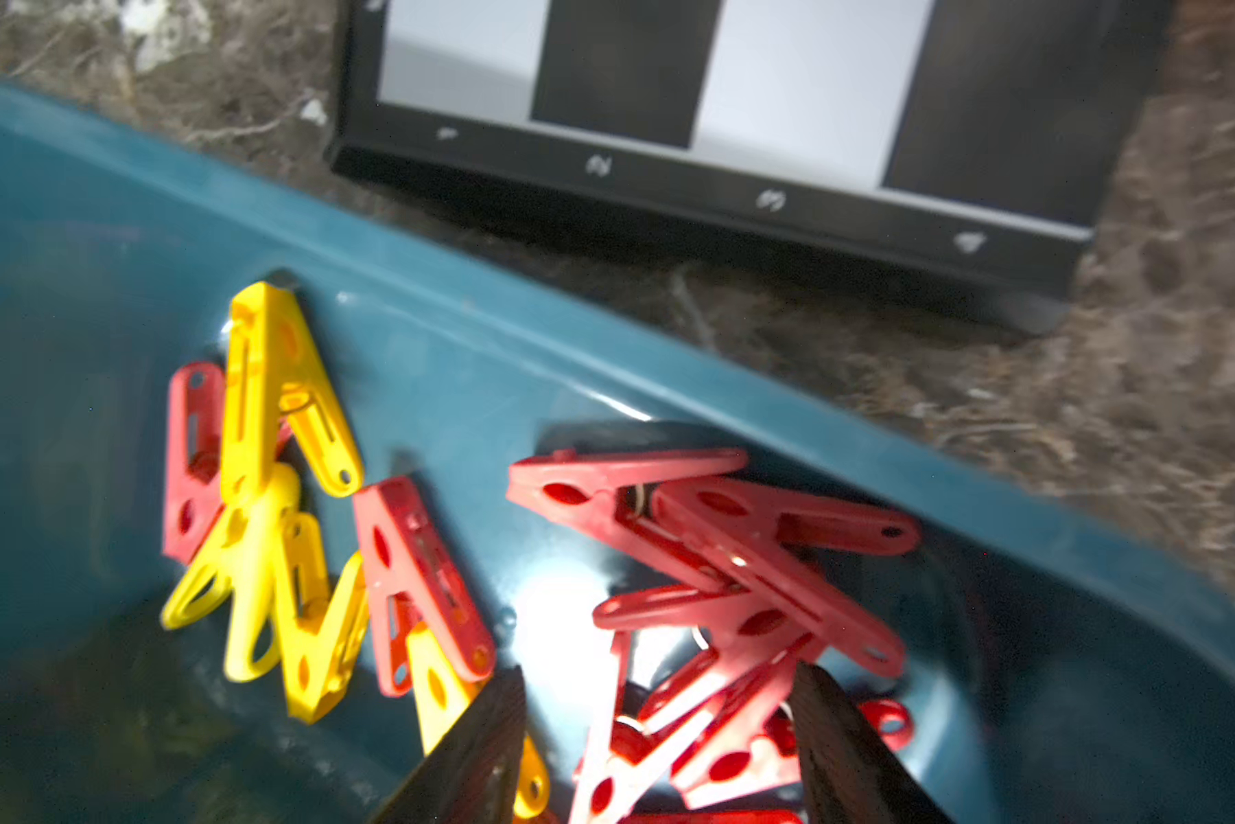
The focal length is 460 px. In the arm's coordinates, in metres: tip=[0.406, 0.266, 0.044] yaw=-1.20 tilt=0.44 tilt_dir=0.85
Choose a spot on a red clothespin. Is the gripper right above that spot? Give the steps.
Red clothespin: pixel (573, 487)
Going straight down, the gripper lands at: (673, 631)
Gap right in the picture: about -0.023 m
Gap up in the picture: about 0.036 m
Picture right, in the arm's axes = (cos(yaw), sin(yaw)) = (cos(-1.20), sin(-1.20)) = (0.362, -0.932)
Picture up, in the arm's axes = (-sin(yaw), cos(yaw)) = (0.932, 0.362)
Move = gap right * picture right + gap up * picture up = -0.023 * (0.362, -0.932) + 0.036 * (0.932, 0.362) = (0.025, 0.034) m
Goal = tip + move = (0.406, 0.266) + (0.025, 0.034) = (0.431, 0.300) m
Distance to move = sqrt(0.025^2 + 0.034^2) = 0.042 m
Lined up (within 0.02 m)? 0.042 >= 0.02, so no
